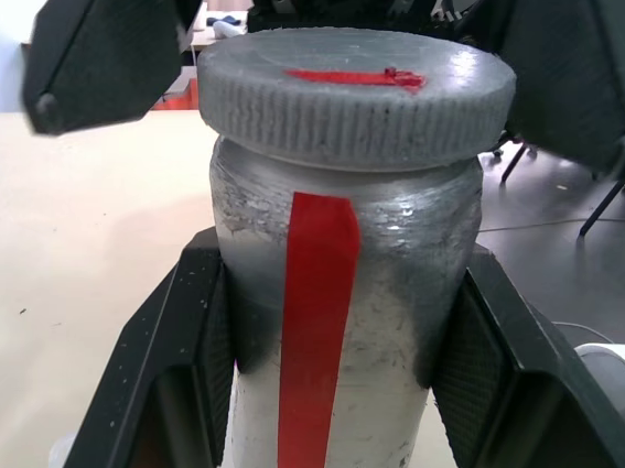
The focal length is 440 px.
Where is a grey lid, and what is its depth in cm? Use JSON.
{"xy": [289, 118], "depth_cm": 5.4}
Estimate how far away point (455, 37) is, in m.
0.099
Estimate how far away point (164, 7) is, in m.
0.084
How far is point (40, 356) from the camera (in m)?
0.248
